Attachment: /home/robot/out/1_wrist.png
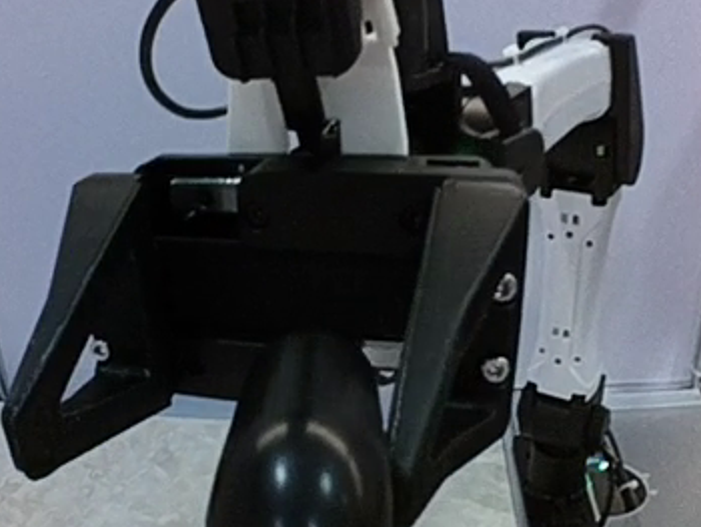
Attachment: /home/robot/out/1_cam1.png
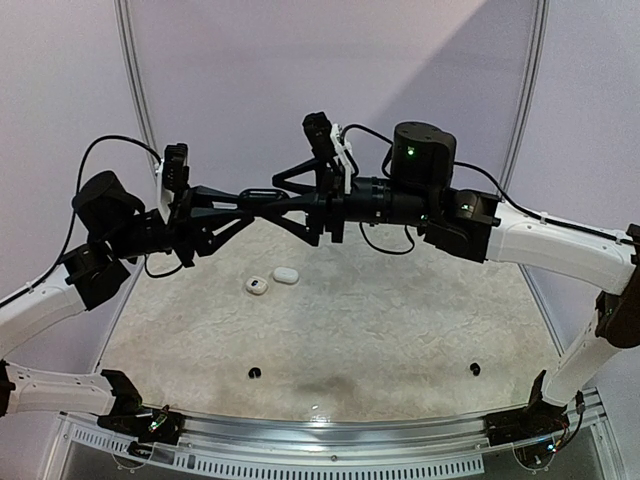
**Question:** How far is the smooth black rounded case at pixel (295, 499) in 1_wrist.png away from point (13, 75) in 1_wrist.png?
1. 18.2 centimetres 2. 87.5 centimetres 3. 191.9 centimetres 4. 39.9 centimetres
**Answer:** 2

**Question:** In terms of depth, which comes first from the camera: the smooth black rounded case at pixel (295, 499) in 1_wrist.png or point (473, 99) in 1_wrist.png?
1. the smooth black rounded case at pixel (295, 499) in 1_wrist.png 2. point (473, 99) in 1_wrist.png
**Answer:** 1

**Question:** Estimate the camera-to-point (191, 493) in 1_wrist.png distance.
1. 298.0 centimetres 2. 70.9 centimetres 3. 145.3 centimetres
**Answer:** 2

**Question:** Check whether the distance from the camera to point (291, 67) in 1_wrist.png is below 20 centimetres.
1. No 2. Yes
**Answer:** 2

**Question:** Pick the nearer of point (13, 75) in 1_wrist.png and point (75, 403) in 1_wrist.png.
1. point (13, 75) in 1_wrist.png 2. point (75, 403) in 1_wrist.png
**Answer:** 2

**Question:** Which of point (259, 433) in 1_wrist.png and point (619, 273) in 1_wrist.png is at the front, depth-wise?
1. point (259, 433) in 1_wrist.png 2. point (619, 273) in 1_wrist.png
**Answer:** 1

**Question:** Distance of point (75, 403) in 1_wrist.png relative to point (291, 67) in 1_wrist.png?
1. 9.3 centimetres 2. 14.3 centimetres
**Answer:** 1

